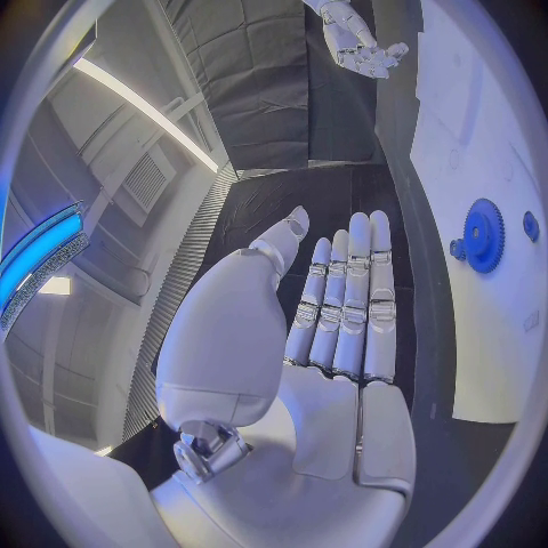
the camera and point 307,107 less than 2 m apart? Yes.
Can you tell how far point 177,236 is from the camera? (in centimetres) 155.8 cm.
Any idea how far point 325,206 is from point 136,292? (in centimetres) 209.3 cm.
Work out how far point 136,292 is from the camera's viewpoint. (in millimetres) 1394 mm.
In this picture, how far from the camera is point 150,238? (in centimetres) 160.0 cm.
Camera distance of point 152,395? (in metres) 0.921 m.
